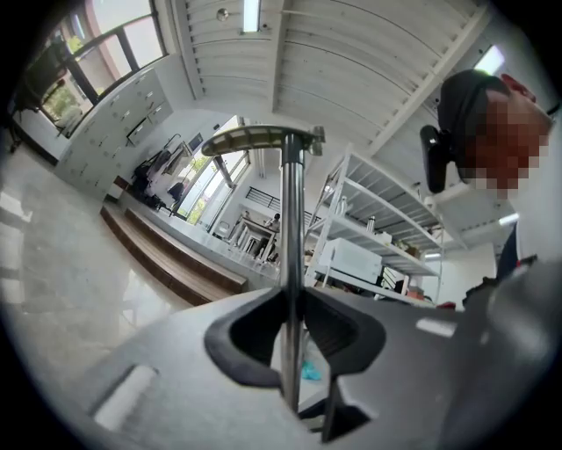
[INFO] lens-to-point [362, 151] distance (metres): 1.89
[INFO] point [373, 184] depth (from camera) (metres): 1.46
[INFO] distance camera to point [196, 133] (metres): 2.38
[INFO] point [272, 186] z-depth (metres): 7.31
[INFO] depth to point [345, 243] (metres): 0.94
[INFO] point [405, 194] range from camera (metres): 1.31
